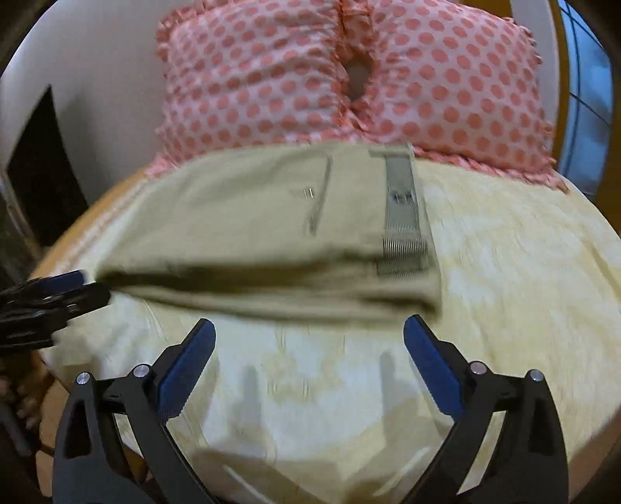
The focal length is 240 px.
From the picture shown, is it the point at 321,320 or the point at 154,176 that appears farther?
the point at 154,176

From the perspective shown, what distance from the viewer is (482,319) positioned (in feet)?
0.38

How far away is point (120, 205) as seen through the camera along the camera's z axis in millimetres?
356

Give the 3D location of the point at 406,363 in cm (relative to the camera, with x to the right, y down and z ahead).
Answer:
(5.2, 6.0, 11.1)

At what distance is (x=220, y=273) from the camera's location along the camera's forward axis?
15.6 centimetres

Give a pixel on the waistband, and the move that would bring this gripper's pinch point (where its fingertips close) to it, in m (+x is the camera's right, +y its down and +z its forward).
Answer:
(404,202), offset (0.078, -0.079, 0.057)

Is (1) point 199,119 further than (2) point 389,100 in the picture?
Yes

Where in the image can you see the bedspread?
[524,252]

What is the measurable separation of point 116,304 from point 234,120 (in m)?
0.34

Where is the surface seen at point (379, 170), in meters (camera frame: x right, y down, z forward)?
(0.076, -0.089, 0.243)

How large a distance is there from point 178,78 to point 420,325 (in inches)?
21.59

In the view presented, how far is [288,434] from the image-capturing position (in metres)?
0.10

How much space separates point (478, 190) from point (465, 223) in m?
0.09

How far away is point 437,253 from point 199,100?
0.46 m

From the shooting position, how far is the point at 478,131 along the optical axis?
257mm

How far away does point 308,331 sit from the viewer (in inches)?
5.40

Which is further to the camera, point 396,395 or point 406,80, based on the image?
point 406,80

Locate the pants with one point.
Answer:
(252,225)

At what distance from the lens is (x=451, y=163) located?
0.29 meters

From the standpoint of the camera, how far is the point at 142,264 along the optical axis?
165mm
